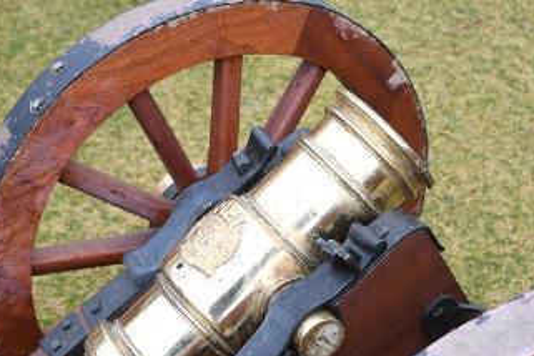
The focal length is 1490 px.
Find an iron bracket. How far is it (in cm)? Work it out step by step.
Pixel: (448, 316)
Endpoints: (421, 326), (481, 306)
Apparent size = sqrt((481 - 421)**2 + (326 - 306)**2) = 63 px
True size ~ 8.4 cm
Depth = focal length * true size / apparent size = 1490 * 8.4 / 63 = 198.7 cm
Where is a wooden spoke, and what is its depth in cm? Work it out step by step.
Pixel: (85, 253)
Endpoints: (32, 265), (152, 235)
Apparent size = sqrt((152 - 32)**2 + (265 - 235)**2) = 124 px
True size ~ 18.9 cm
Depth = focal length * true size / apparent size = 1490 * 18.9 / 124 = 227.1 cm
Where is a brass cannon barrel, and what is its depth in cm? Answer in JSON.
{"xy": [242, 267], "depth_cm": 194.7}
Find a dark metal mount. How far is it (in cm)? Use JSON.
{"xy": [158, 250], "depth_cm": 213.2}
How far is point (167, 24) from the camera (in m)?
2.112
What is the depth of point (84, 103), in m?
2.126
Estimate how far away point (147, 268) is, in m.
2.109
